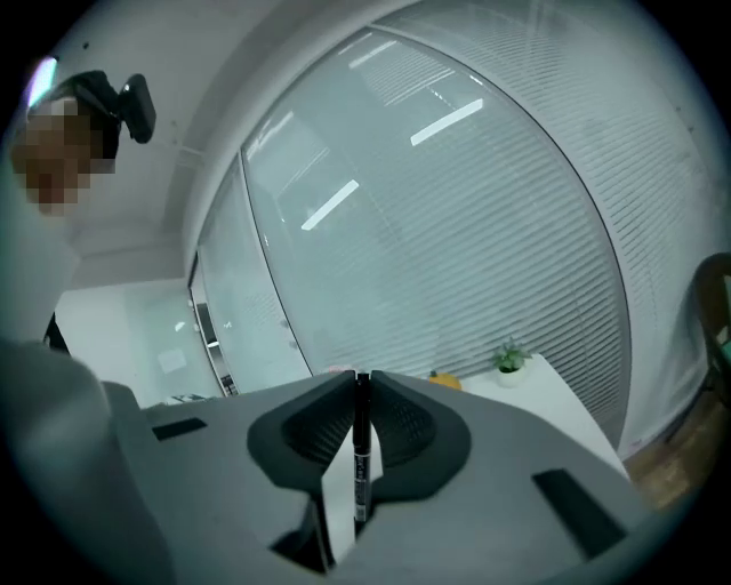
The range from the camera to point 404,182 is 17.0 in.
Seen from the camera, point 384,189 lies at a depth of 18.2 in.
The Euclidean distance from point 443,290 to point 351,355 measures 14.8 in.
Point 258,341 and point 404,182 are 40.1 in apart.
